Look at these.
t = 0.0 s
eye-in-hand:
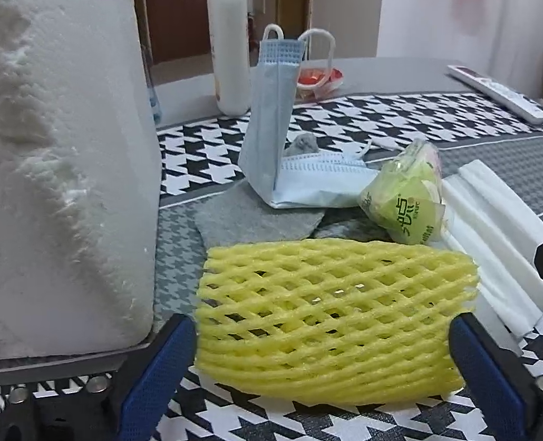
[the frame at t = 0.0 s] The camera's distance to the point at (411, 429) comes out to 10.7 cm.
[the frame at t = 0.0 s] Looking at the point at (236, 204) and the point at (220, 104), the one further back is the point at (220, 104).
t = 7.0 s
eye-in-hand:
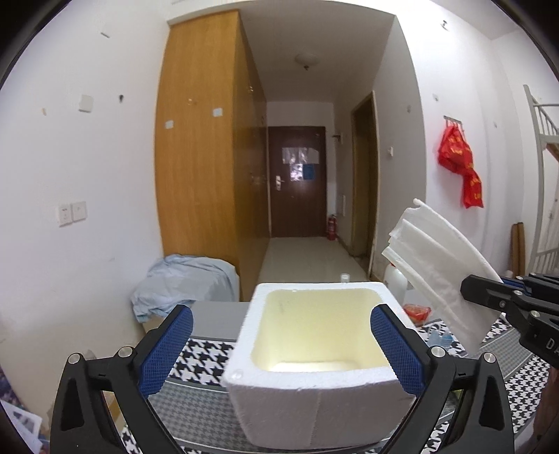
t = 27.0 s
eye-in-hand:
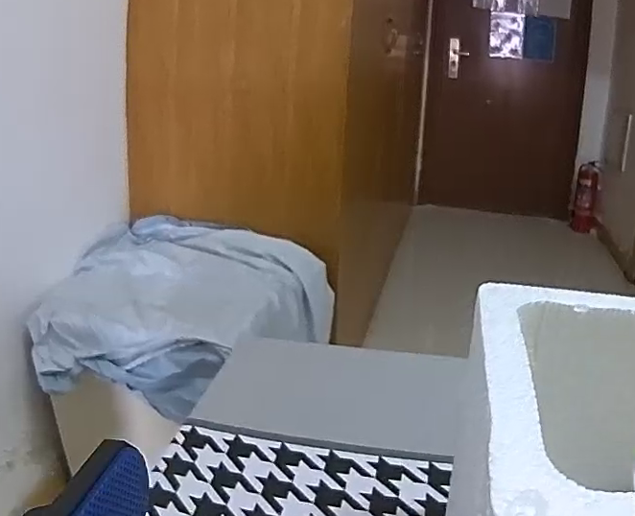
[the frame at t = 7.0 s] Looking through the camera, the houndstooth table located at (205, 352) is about 36.1 cm away.
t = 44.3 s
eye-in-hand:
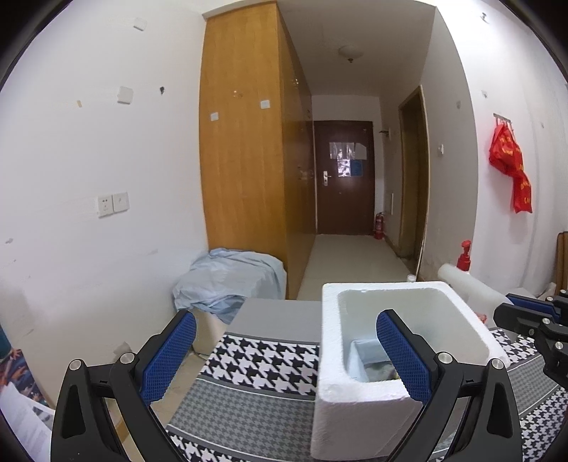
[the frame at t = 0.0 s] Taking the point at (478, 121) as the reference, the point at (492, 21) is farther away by 84.2 cm.
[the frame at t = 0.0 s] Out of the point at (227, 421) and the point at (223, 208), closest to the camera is the point at (227, 421).
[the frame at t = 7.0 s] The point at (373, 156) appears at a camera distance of 211.1 cm.
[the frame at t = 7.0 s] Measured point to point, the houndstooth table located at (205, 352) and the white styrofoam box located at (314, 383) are 30.6 cm apart.
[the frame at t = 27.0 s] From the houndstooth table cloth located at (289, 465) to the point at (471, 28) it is 361.9 cm.
